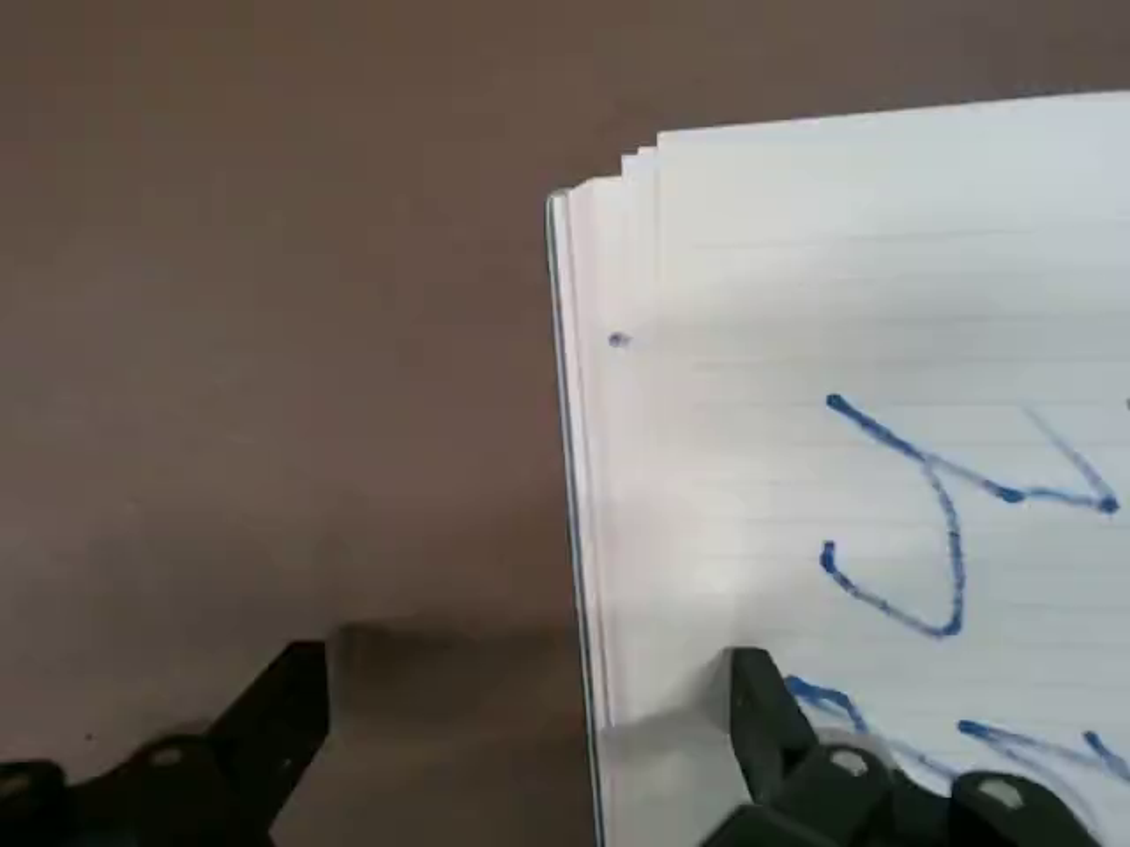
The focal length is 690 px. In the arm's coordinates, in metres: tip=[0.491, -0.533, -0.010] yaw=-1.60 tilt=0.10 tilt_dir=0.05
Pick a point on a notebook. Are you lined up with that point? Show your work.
Notebook: at (844, 330)
Where the gripper would land: (531, 655)
Offset right in the picture: about 0.064 m
Offset up in the picture: about 0.071 m
Picture right, in the arm's axes = (cos(yaw), sin(yaw)) = (cos(-1.60), sin(-1.60)) = (-0.029, -1.000)
Picture up, in the arm's axes = (-sin(yaw), cos(yaw)) = (1.000, -0.029)
Move = offset right * picture right + offset up * picture up = 0.064 * (-0.029, -1.000) + 0.071 * (1.000, -0.029) = (0.069, -0.066) m
Target = tip + move = (0.491, -0.533) + (0.069, -0.066) = (0.560, -0.599) m
Length of the move = sqrt(0.069^2 + (-0.066)^2) = 0.095 m
Lined up (within 0.02 m)? 0.095 >= 0.02, so no
